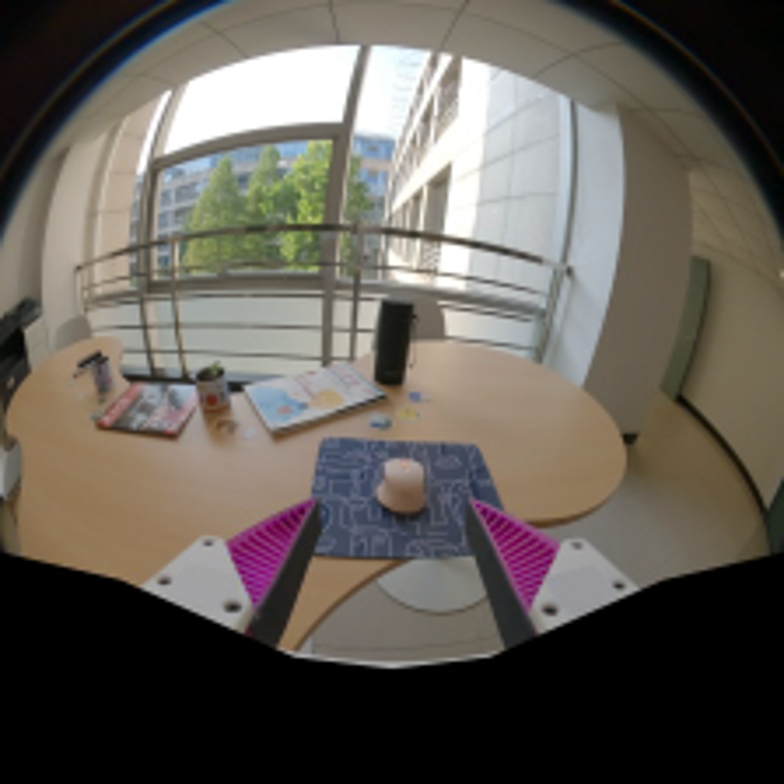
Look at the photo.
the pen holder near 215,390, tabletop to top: 8.5 cm
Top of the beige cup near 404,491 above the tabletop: 5.5 cm
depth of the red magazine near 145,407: 54.3 cm
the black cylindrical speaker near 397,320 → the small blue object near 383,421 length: 24.0 cm
